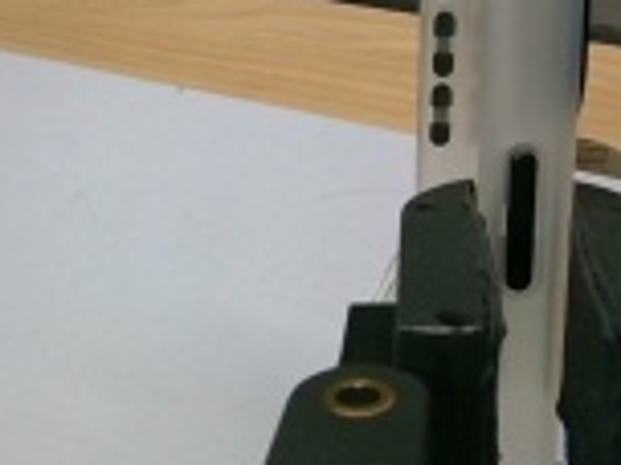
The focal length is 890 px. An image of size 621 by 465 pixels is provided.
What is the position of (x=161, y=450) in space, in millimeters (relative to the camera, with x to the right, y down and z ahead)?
(-37, 56, 238)

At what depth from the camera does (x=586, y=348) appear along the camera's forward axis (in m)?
0.083

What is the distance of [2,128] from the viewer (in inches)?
13.71

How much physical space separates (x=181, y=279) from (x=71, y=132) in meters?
0.091

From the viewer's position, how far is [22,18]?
442mm

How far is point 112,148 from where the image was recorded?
0.328 meters

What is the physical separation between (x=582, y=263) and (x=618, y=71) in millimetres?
278

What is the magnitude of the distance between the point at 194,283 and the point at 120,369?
34mm

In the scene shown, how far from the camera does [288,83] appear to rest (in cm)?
37.1

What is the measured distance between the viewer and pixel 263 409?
0.790 ft

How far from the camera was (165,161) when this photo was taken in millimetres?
318

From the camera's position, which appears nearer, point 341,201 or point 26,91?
point 341,201

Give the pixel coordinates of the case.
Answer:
(504,22)

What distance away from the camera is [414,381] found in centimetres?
7.2

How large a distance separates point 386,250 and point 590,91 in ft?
0.403

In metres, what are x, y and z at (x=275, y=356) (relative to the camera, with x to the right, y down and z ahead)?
(-0.008, 0.034, 0.252)
